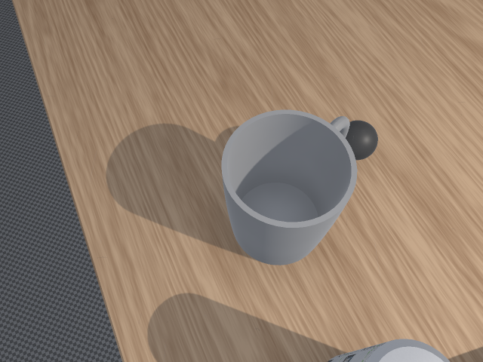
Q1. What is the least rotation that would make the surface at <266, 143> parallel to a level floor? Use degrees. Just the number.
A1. 88

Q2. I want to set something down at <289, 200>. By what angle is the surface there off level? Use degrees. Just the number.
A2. 0

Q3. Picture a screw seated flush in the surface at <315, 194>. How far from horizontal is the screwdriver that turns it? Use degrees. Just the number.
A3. 4

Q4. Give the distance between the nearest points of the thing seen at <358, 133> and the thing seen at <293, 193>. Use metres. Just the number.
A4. 0.02

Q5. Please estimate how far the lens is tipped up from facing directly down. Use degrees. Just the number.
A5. 27

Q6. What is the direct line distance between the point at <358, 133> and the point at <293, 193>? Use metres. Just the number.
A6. 0.08

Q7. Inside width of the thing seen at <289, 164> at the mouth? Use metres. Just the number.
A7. 0.09

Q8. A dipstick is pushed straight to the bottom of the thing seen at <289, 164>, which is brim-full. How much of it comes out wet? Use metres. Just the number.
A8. 0.11

